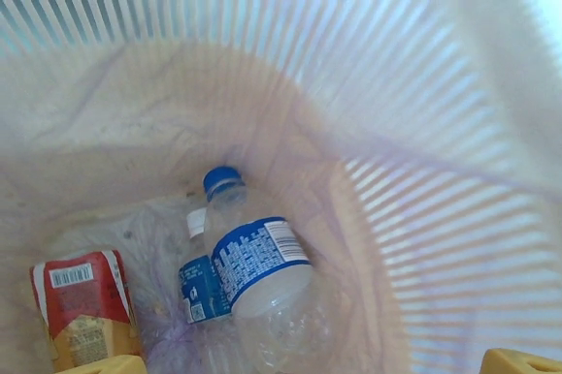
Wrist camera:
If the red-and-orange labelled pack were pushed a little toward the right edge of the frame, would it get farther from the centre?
no

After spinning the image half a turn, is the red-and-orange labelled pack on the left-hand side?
no

